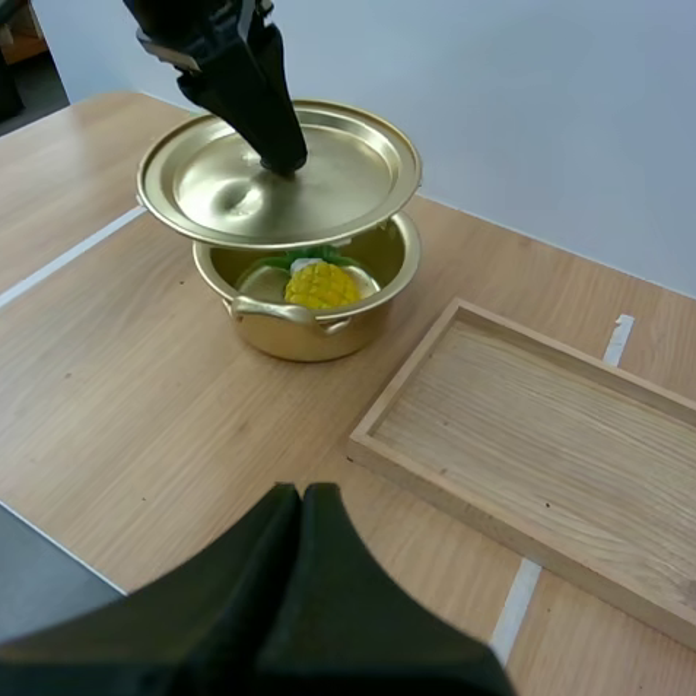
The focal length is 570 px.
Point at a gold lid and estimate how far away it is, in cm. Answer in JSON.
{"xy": [205, 183], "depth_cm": 34.2}
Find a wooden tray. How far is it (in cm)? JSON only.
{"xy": [658, 502], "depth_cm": 35.8}
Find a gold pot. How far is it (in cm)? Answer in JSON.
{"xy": [383, 254], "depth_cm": 46.0}
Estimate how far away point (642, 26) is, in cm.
39.6
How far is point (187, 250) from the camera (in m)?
0.51
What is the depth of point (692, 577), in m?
0.33
